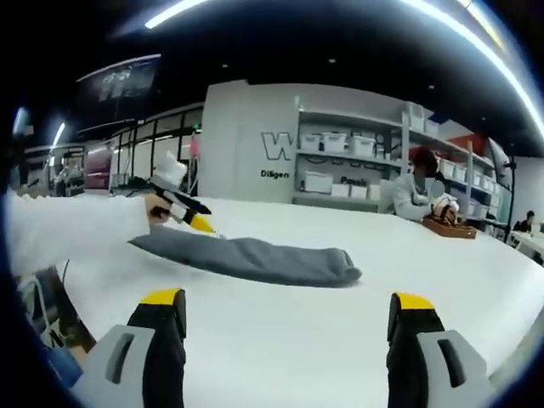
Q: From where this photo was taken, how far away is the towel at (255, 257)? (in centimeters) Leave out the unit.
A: 42.5
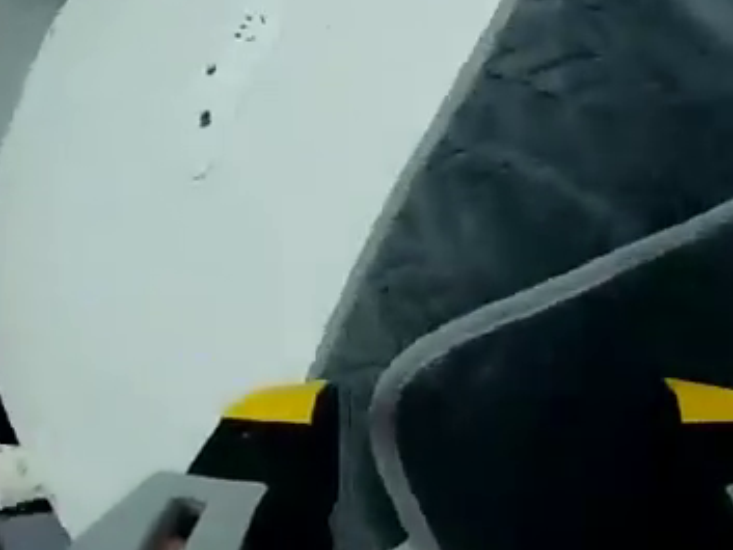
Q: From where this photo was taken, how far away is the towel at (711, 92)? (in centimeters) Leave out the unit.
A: 11.3
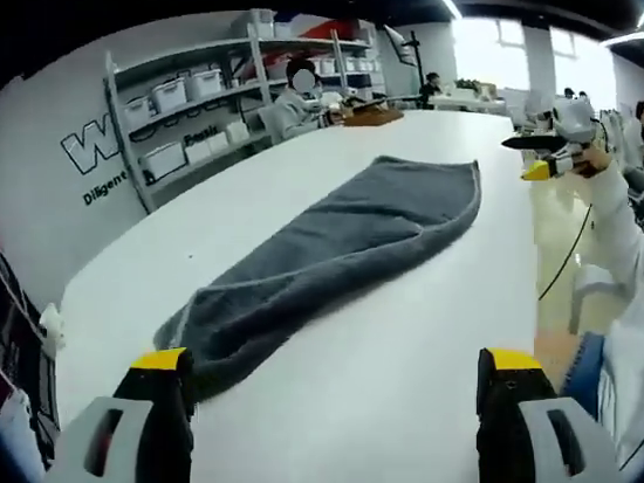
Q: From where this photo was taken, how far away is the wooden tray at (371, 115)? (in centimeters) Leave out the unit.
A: 130.4
